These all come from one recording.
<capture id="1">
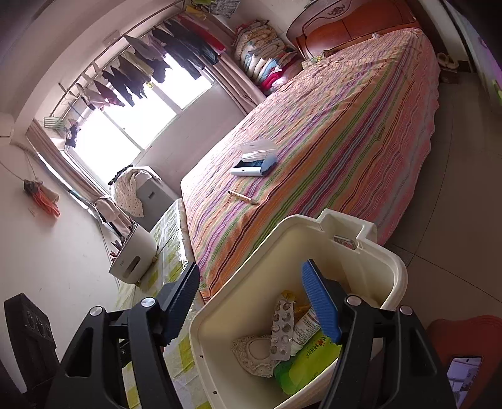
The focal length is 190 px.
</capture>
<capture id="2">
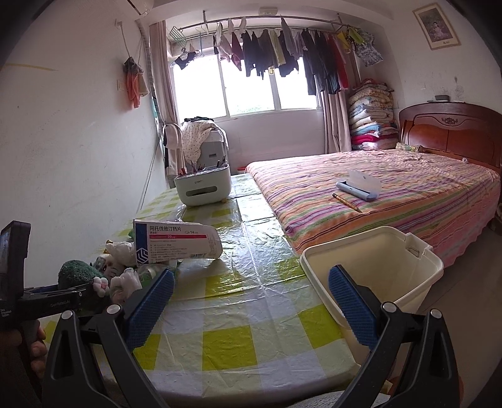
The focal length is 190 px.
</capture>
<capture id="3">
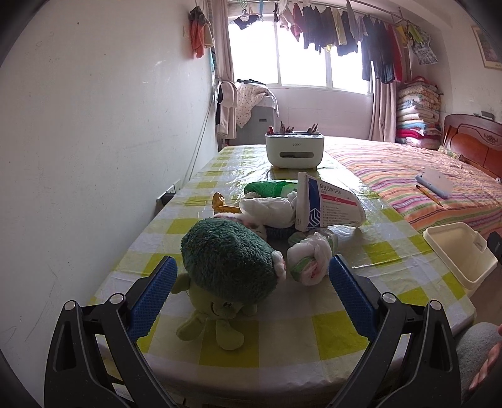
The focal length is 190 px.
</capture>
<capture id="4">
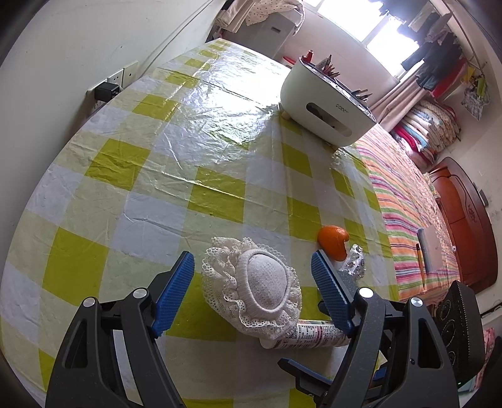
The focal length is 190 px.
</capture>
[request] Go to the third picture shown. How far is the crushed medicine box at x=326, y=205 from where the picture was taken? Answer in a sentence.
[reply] It's 0.26 m away.
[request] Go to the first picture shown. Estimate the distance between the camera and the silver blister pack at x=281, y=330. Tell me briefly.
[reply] Maybe 0.21 m.
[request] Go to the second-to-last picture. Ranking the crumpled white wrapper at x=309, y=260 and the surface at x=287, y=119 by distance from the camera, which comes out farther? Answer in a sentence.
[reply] The surface at x=287, y=119, it's more distant.
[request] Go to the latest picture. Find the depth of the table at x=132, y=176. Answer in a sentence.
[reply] I'd say 0.16 m.
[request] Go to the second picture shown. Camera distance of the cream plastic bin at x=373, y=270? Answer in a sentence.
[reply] The cream plastic bin at x=373, y=270 sits about 0.33 m away.
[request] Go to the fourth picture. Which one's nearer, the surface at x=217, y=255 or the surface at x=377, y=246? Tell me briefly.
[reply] Going with the surface at x=217, y=255.
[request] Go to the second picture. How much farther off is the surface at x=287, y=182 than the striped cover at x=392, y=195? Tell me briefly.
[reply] 0.33 m, approximately.
